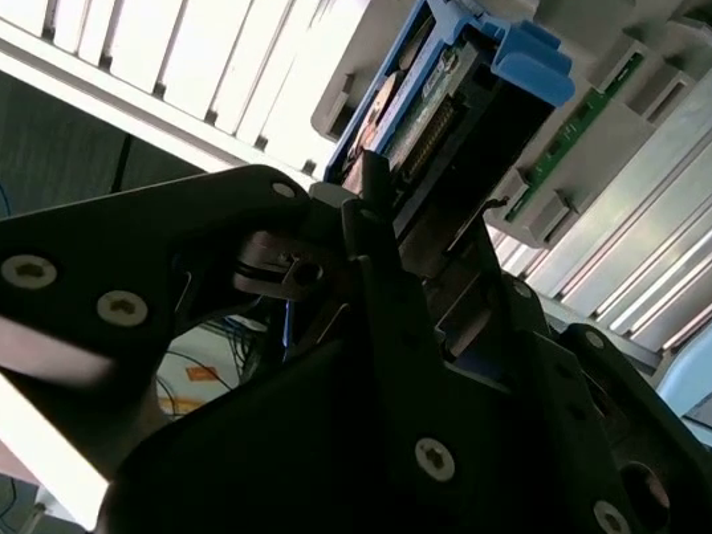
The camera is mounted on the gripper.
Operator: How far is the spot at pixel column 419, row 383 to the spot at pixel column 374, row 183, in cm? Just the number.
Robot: 6.9
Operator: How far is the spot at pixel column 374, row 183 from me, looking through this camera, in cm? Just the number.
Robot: 13.5
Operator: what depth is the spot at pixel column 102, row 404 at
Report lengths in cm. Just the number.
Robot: 7.0
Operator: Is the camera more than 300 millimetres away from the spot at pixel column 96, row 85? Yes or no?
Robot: Yes
